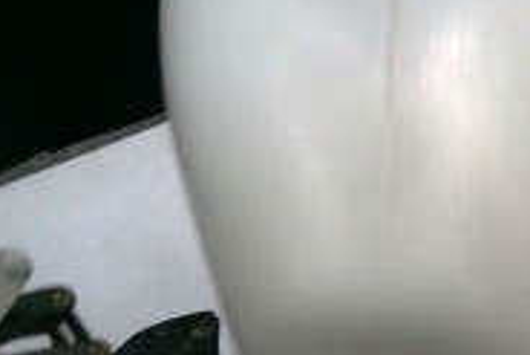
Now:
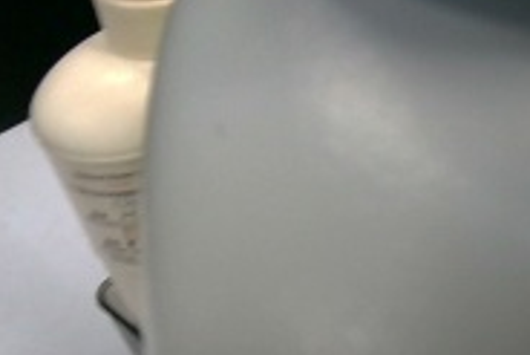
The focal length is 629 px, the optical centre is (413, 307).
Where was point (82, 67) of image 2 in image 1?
out of view
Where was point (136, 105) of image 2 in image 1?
out of view
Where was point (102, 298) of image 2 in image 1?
out of view
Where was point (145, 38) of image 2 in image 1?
out of view
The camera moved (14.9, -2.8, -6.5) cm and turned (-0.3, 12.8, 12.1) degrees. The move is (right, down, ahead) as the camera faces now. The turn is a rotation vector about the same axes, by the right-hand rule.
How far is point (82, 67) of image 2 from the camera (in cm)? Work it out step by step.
Same point in image 1: out of view, so can't triangulate
Estimated depth: about 19.5 cm
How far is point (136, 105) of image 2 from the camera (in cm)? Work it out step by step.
Same point in image 1: out of view, so can't triangulate
Estimated depth: about 19.1 cm
